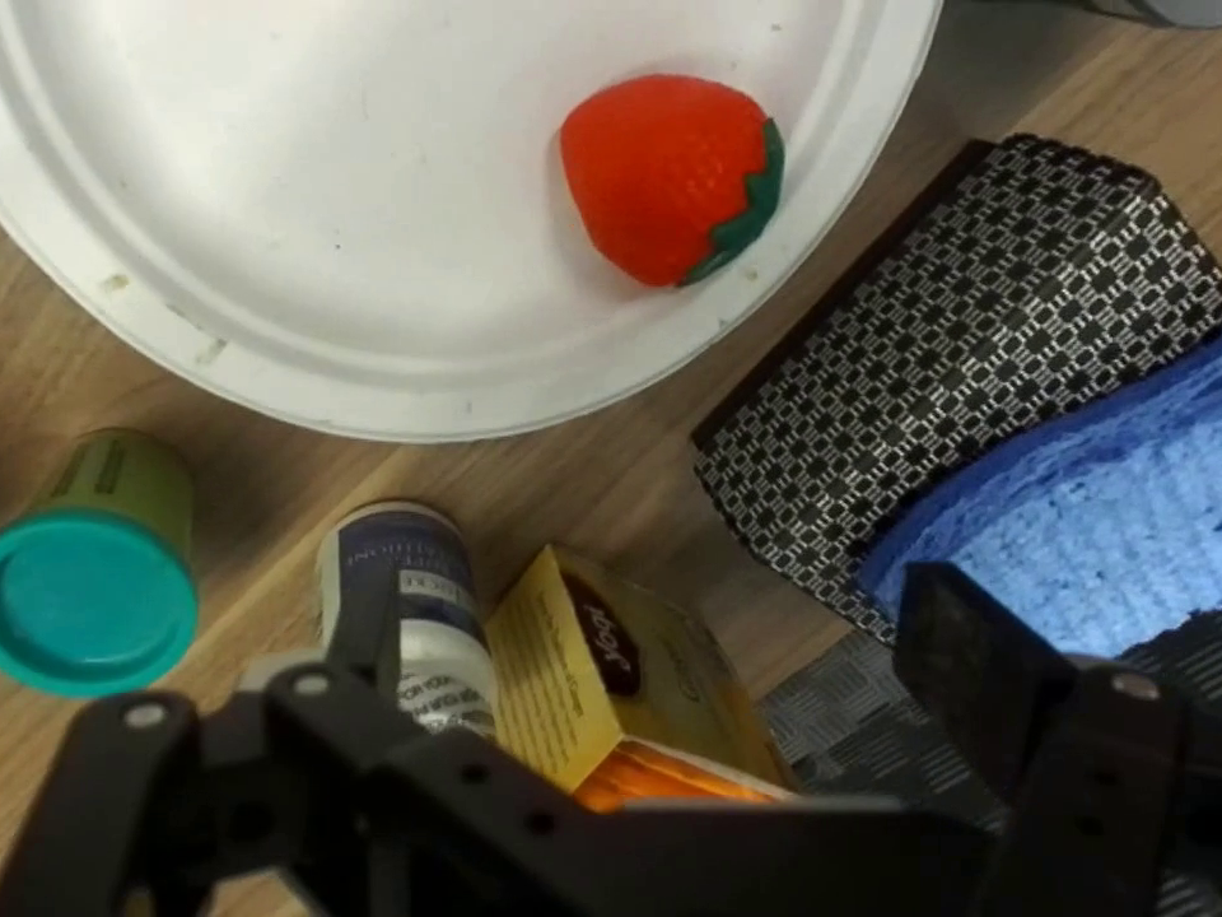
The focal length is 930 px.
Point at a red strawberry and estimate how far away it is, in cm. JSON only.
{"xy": [662, 180], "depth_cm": 20.6}
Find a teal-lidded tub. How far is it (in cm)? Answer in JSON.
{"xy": [84, 606], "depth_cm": 21.6}
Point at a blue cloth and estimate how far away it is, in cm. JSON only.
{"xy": [1122, 497], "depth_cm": 20.1}
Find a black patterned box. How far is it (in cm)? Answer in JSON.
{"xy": [969, 331], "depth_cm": 20.7}
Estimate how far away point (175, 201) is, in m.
0.22
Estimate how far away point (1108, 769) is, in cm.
9.2
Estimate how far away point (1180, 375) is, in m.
0.20
